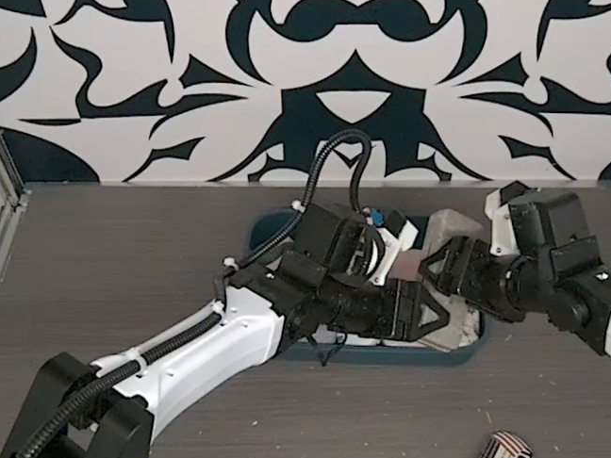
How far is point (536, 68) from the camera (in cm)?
110.8
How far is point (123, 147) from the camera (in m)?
1.210
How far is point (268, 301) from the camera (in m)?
0.643
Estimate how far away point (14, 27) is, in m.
1.031
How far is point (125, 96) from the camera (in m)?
1.138
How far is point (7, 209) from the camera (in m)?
1.268
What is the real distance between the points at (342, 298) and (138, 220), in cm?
61.4
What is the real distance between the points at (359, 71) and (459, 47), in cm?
15.4
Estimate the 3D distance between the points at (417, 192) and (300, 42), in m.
0.339
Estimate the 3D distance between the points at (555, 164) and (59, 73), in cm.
83.4
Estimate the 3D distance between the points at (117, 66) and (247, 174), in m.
0.292
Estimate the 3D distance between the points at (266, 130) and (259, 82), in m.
0.096
